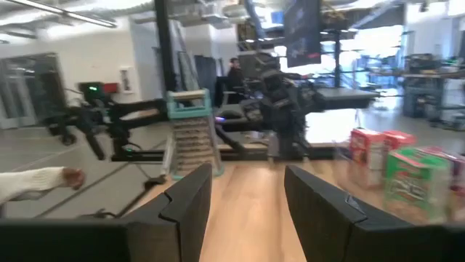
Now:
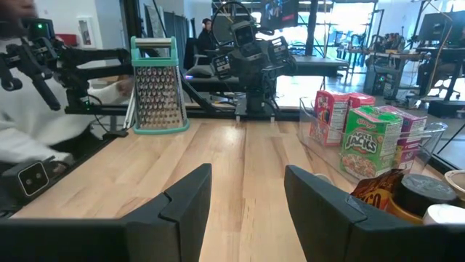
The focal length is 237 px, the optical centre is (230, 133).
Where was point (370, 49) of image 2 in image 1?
[403, 71]
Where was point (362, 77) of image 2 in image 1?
[399, 100]
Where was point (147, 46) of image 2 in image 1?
[182, 99]
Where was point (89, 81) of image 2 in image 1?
[130, 131]
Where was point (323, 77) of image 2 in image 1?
[356, 110]
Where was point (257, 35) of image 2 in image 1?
[285, 80]
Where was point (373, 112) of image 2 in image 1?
[414, 155]
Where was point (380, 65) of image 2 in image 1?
[418, 86]
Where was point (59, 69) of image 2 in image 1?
[107, 123]
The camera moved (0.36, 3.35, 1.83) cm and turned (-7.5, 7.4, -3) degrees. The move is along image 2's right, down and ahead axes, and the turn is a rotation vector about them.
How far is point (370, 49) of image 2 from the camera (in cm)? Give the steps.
In image 1: (403, 71)
Lens distortion: small
With the camera's turn undone = (403, 71) rotated by (7.5, -7.4, 3) degrees = (369, 51)
Parallax in y = 51 - 49 = 2 px, too small to triangulate
Estimated depth ≈ 433.5 cm
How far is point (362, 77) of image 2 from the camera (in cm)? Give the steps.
In image 1: (399, 100)
Lens distortion: small
With the camera's turn undone = (399, 100) rotated by (7.5, -7.4, 3) degrees = (362, 79)
Parallax in y = 79 - 77 = 2 px, too small to triangulate
Estimated depth ≈ 454.8 cm
